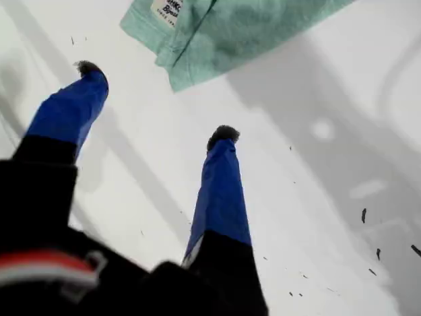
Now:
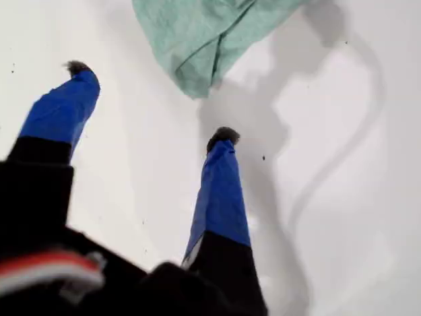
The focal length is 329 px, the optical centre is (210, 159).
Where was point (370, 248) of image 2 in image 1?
out of view
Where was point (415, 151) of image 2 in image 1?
out of view
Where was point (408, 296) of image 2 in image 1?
out of view
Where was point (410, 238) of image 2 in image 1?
out of view
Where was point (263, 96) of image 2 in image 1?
out of view
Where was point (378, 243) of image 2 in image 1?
out of view
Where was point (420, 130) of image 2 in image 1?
out of view
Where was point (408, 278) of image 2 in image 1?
out of view
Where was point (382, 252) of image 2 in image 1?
out of view
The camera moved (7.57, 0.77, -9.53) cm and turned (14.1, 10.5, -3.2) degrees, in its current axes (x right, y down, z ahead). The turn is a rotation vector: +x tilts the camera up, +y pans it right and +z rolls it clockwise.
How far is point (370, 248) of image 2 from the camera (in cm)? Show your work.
In image 1: out of view, so can't triangulate
Estimated depth ≈ 23.7 cm
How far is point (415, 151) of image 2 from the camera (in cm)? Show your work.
In image 1: out of view, so can't triangulate
Estimated depth ≈ 21.3 cm
